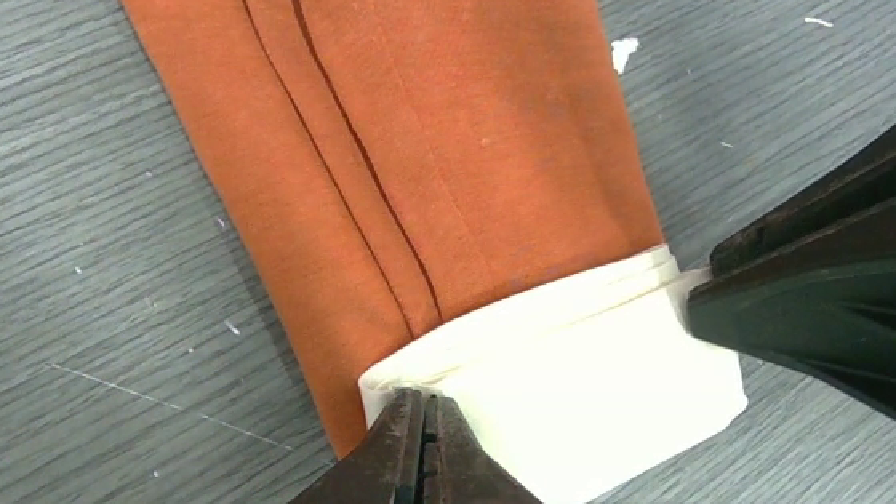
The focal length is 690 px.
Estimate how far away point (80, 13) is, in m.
0.136
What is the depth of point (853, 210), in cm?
12.7
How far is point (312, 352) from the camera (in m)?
0.143
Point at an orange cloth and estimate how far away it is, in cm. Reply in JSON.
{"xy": [388, 72], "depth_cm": 14.5}
